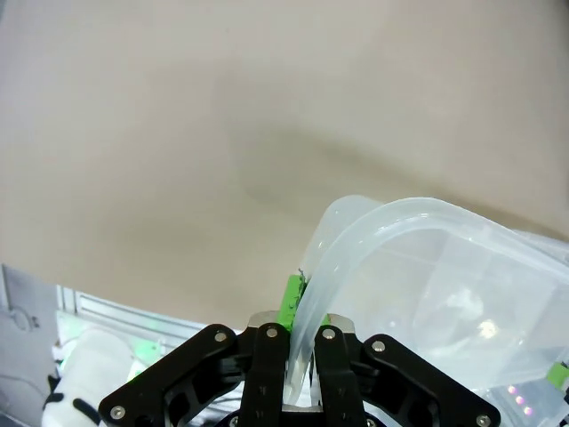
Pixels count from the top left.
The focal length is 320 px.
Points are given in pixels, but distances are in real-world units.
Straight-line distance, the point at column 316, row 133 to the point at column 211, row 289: 8.4 inches.
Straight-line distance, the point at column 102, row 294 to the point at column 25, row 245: 5.4 inches.
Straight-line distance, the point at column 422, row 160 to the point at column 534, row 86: 8.2 inches.
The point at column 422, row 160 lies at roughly 13.1 inches from the camera.
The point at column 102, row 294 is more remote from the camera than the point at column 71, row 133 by 2.6 inches.
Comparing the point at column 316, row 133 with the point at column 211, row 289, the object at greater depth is the point at column 211, row 289.
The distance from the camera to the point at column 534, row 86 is 12.1 inches.
